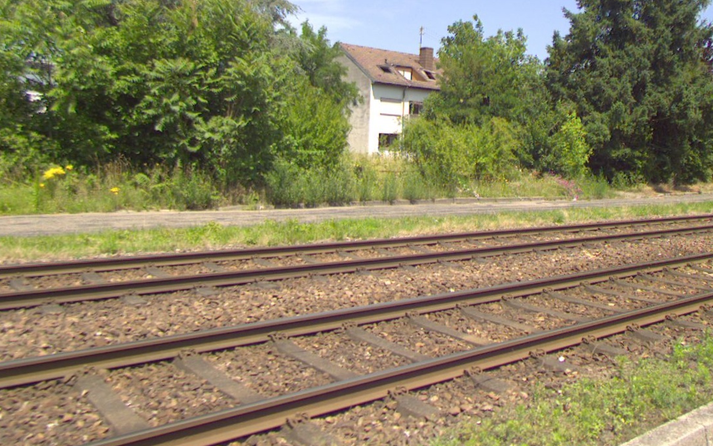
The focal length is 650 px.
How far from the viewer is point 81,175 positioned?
53.2 ft

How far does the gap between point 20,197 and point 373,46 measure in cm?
4638

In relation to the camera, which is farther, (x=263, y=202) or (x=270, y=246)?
(x=263, y=202)

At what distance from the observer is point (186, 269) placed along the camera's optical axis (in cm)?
828

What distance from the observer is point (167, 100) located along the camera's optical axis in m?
15.9

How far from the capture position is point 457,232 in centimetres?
1229

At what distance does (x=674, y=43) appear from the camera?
33.4 metres

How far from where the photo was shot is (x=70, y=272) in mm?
7765

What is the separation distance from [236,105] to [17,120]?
5375mm

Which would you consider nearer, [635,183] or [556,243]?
[556,243]

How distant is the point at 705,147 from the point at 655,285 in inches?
1288

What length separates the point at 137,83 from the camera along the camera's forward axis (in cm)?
1687

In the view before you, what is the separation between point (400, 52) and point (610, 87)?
99.6 feet

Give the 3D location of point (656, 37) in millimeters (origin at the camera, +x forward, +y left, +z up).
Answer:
(32629, -15735, 9293)

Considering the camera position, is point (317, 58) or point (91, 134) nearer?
point (91, 134)

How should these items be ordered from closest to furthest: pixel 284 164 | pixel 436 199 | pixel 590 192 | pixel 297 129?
pixel 284 164, pixel 297 129, pixel 436 199, pixel 590 192

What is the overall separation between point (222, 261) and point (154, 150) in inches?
357

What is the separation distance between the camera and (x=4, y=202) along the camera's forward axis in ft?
47.0

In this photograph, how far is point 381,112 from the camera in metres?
52.2

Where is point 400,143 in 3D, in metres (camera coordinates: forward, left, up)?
(23.30, -1.60, 2.76)

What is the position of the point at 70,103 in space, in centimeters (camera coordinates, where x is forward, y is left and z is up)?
(1535, 660, 268)

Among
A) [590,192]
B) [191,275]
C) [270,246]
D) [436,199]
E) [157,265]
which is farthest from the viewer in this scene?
[590,192]

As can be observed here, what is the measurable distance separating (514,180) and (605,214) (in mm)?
9644
